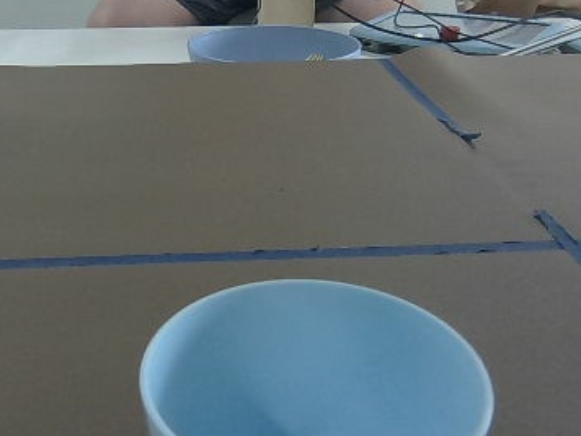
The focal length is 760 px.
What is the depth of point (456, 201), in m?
0.451
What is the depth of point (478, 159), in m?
0.514
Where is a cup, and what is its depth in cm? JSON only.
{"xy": [317, 410], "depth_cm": 21.0}
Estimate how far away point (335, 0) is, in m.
1.557
